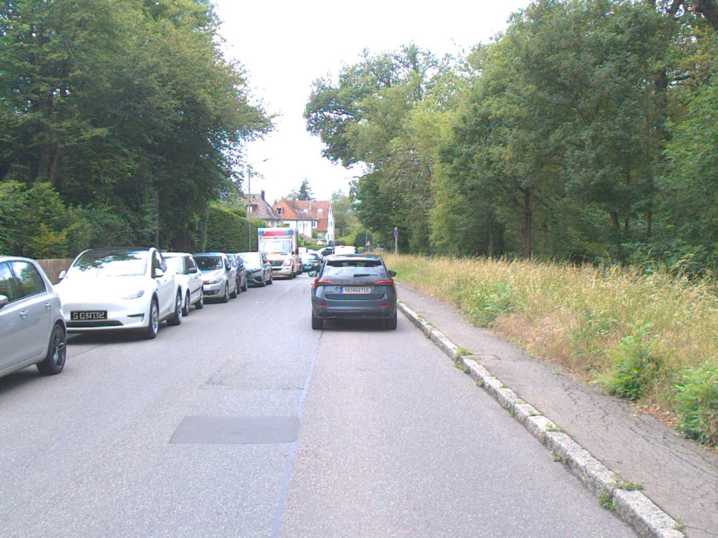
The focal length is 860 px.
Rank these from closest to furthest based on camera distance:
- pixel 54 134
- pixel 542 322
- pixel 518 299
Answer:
pixel 542 322, pixel 518 299, pixel 54 134

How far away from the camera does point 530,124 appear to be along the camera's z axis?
74.9ft

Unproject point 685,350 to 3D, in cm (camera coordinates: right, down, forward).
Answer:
(315, 75, 830)

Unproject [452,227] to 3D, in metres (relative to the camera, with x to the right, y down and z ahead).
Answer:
(5.24, -2.24, 48.34)

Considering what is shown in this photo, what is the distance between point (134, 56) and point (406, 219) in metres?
44.4

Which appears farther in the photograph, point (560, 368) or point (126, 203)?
point (126, 203)

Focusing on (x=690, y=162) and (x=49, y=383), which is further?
(x=690, y=162)

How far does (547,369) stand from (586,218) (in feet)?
63.8

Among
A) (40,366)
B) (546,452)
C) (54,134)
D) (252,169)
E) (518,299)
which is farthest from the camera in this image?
(252,169)

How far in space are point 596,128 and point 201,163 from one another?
1931cm

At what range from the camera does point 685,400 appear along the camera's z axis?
288 inches

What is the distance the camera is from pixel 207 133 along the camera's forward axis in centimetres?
3389

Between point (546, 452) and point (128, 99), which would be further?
point (128, 99)

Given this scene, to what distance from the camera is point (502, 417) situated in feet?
26.3

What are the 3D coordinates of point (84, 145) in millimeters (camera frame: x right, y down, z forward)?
(-7846, -3373, 24479)

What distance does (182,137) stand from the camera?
30937 millimetres

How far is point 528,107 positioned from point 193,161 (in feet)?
43.1

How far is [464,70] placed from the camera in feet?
150

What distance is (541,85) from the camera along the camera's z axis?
74.2 ft

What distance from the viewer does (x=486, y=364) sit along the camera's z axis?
10.9 metres

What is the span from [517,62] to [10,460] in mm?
19445

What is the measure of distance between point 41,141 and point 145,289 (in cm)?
1158

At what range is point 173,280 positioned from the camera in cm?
1757
